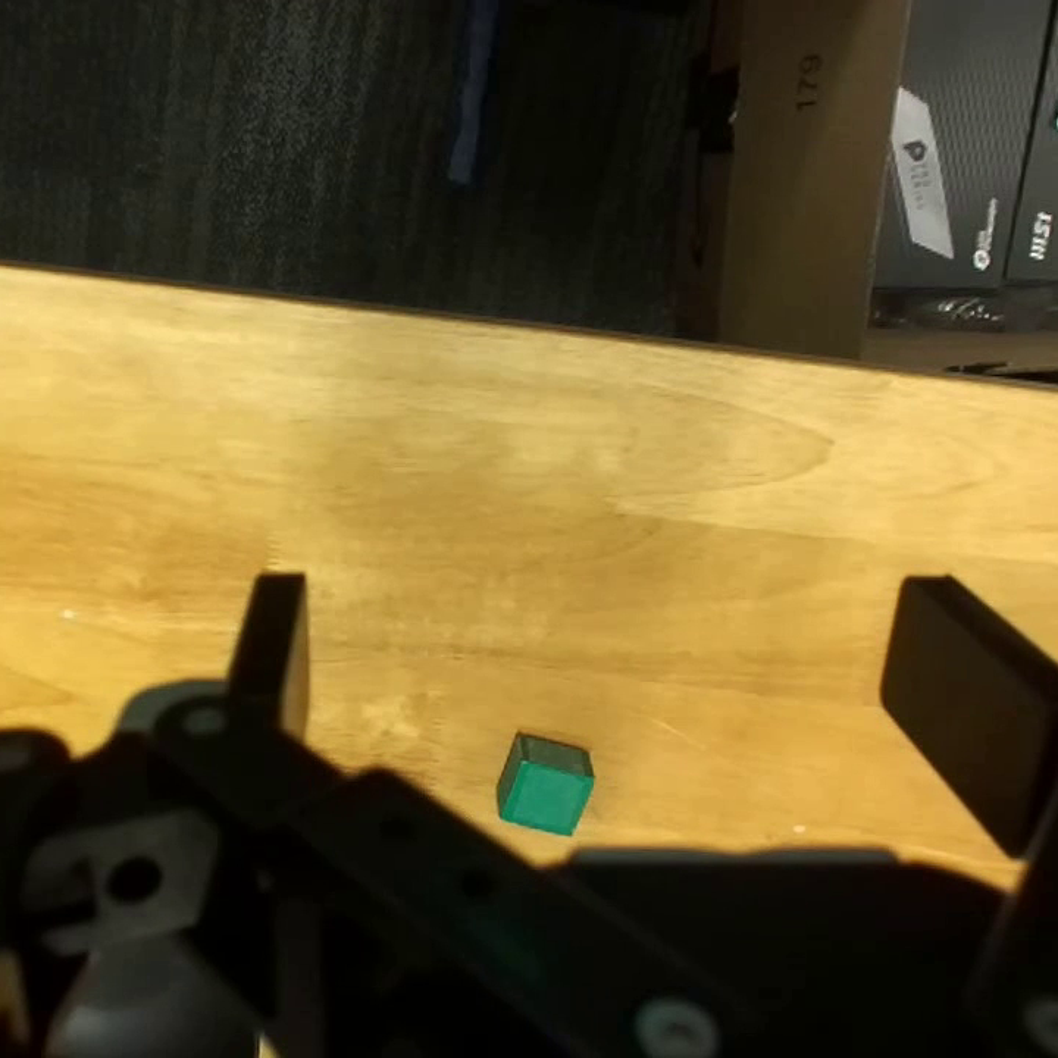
Input: For my lab report, what is the width of the green block located at (545,781)?
Output: roughly 1.6in
